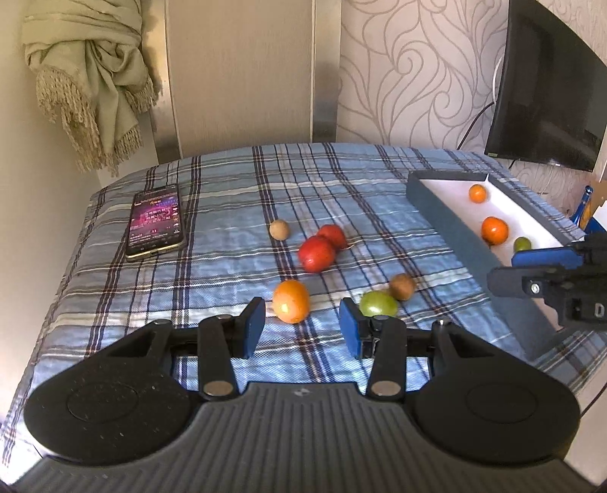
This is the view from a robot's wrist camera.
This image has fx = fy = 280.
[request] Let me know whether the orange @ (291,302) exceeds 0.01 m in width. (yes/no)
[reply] yes
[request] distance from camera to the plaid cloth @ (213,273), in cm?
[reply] I'd say 27 cm.
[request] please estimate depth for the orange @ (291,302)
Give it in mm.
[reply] Maybe 218 mm.
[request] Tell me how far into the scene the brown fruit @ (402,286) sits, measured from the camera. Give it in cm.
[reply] About 24 cm.
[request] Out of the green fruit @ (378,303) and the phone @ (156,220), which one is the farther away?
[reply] the phone
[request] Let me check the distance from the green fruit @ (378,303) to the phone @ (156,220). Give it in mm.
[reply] Around 284 mm, point to point.
